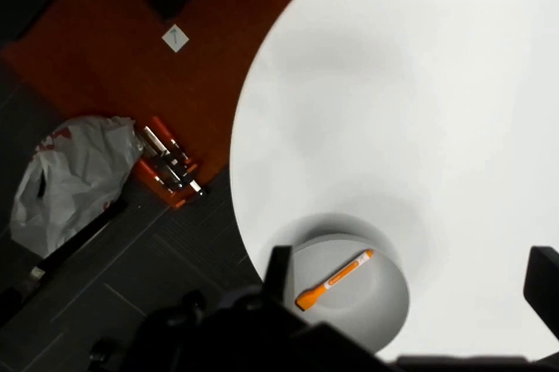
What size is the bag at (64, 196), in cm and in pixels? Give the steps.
True size: about 39.9 cm
Edge pixels: (35, 254), (105, 117)
Apparent size = sqrt((105 - 35)^2 + (254 - 117)^2) = 154 px
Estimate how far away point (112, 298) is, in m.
1.50
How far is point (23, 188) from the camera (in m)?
0.95
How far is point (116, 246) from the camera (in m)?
1.42
